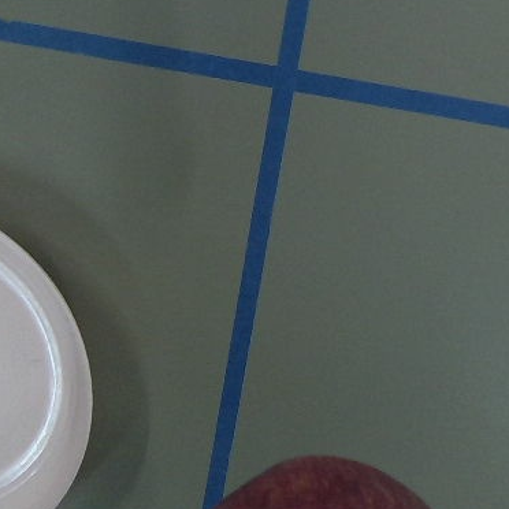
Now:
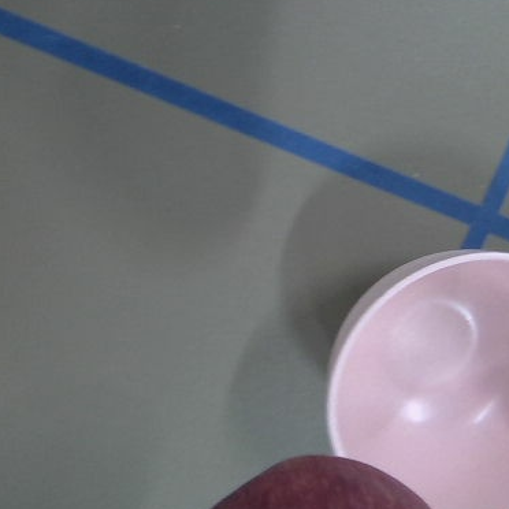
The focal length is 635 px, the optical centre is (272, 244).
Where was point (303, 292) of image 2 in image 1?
out of view
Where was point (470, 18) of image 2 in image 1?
out of view
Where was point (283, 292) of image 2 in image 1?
out of view
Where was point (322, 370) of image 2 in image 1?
out of view
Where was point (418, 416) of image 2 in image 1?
out of view
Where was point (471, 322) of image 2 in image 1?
out of view
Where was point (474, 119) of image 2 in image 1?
out of view
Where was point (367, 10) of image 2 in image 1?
out of view
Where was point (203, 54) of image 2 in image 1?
out of view
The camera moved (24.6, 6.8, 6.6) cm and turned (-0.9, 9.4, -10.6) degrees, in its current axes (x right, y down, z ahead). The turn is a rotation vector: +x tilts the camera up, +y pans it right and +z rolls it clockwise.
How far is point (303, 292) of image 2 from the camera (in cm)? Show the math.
In image 1: out of view, so can't triangulate
Depth ≈ 30.3 cm
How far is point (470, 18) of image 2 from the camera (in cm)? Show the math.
In image 1: out of view, so can't triangulate
Depth ≈ 28.1 cm
